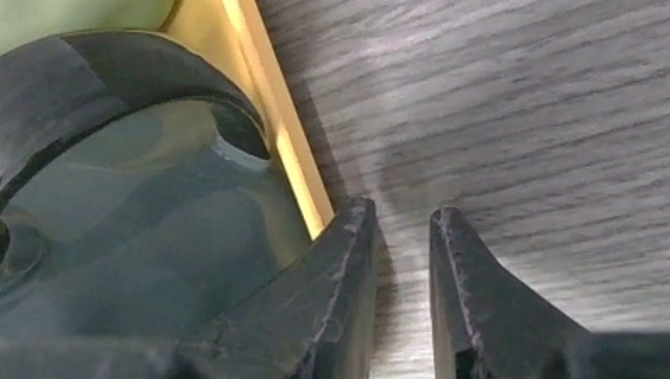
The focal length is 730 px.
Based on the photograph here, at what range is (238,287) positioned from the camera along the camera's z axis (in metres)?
0.135

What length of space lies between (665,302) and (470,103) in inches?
2.07

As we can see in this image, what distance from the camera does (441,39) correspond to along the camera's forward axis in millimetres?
139

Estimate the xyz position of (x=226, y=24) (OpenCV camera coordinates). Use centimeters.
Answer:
(-2.3, -3.6, 15.9)

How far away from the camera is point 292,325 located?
3.40 inches

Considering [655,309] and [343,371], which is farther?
[655,309]

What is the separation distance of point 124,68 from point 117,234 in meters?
0.030

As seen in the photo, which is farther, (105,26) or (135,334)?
(105,26)

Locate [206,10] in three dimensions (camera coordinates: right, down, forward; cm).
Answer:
(-2.8, -3.9, 16.1)

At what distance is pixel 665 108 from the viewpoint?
0.394 feet

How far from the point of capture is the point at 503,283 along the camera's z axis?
9.8cm

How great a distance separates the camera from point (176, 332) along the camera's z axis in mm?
122

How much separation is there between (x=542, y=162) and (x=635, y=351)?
10.7cm

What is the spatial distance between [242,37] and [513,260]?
0.232 ft

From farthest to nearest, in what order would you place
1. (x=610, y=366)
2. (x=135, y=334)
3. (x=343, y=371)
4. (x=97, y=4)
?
(x=97, y=4)
(x=135, y=334)
(x=343, y=371)
(x=610, y=366)

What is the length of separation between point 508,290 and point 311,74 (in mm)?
79

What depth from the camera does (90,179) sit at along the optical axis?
0.396 ft

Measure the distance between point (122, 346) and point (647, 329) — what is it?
123 millimetres

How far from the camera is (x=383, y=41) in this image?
0.479 feet

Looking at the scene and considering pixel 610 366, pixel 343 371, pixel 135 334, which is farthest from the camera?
pixel 135 334

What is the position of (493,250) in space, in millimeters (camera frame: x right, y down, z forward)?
(33, 12, 148)

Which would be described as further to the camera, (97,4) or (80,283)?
(97,4)

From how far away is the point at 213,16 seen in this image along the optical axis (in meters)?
0.161
